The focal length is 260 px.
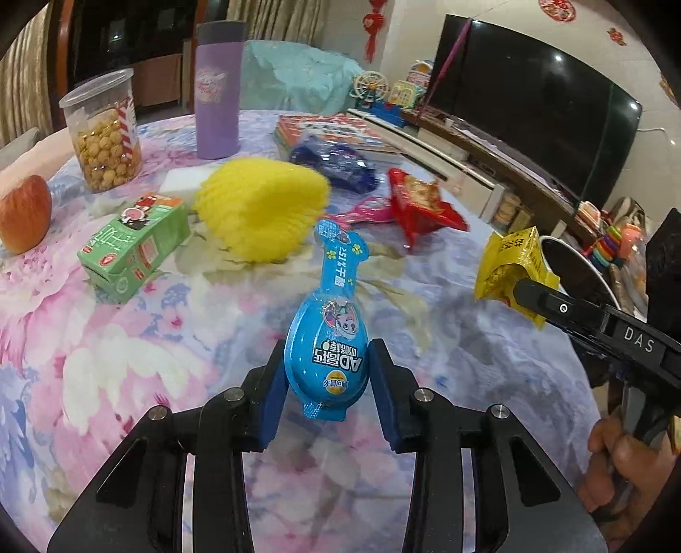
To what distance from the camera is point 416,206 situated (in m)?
0.20

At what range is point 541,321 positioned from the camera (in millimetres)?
137

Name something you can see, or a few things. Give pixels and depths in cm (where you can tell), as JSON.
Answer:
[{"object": "blue wrapper", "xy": [330, 332], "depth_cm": 11.2}, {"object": "closed purple flask", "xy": [218, 91], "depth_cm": 24.1}, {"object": "table", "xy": [127, 340], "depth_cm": 12.7}, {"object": "clear tub", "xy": [104, 136]}, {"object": "television", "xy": [536, 106]}, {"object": "apple", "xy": [23, 212]}]

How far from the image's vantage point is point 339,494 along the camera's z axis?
9.7 centimetres

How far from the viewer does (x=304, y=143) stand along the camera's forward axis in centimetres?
25.9

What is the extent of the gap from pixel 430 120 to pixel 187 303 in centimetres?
154.8

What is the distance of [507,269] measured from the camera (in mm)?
150

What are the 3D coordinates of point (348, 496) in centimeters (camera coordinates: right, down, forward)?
(1.0, 10.5, 9.6)

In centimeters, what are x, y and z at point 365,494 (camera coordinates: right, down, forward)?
(1.9, 10.6, 9.7)

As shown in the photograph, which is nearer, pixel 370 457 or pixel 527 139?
pixel 370 457

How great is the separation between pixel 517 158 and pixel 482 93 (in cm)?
40.3

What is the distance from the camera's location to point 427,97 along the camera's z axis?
1.17m

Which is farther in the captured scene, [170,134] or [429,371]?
[170,134]

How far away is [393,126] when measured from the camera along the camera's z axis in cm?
140.0

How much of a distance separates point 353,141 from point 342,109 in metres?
1.64

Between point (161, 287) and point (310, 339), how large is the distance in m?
0.12

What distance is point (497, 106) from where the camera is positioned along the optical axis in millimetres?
936

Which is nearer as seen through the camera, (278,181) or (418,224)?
(278,181)
